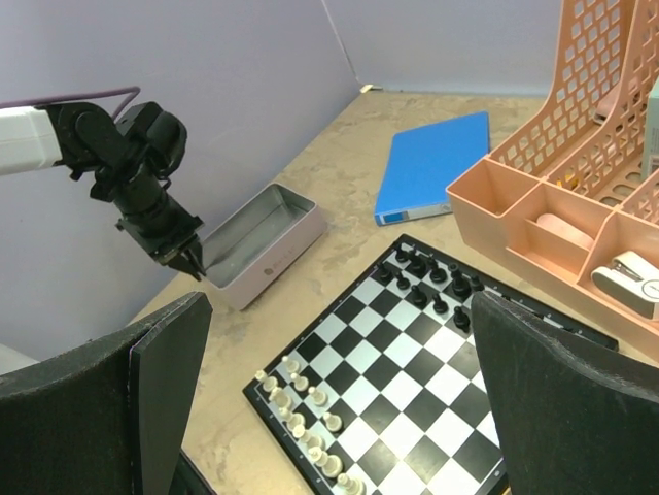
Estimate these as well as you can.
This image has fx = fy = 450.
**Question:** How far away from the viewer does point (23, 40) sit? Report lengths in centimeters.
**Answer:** 60.0 centimeters

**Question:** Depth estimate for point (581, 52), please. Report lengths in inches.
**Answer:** 20.0 inches

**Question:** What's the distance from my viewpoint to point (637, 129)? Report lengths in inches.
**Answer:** 19.4 inches

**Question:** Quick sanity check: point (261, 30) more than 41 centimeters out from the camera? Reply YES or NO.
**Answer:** YES

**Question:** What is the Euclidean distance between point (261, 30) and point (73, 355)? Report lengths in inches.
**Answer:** 32.6 inches

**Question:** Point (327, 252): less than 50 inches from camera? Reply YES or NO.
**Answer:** YES

